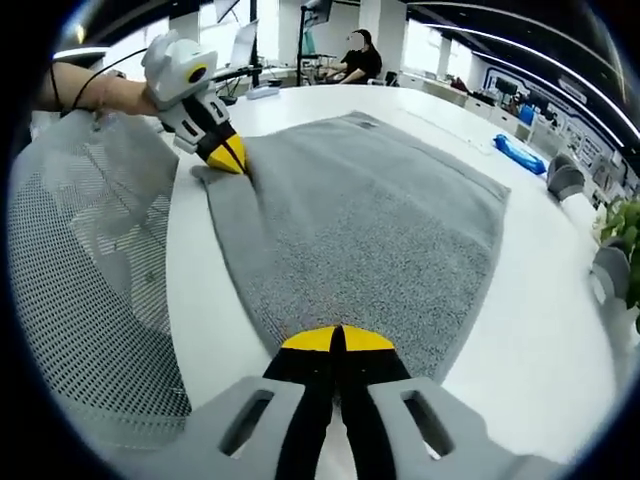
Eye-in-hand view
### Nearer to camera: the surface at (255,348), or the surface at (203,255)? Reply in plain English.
Depth-wise, of the surface at (255,348) and the surface at (203,255), the nearer is the surface at (255,348).

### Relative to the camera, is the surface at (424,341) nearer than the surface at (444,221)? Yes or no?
yes

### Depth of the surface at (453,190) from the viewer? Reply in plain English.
Seen from the camera, the surface at (453,190) lies at a depth of 0.228 meters.

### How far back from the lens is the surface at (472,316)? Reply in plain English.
The picture puts the surface at (472,316) at a depth of 0.123 meters.

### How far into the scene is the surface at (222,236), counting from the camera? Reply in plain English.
The distance from the camera to the surface at (222,236) is 0.170 meters.

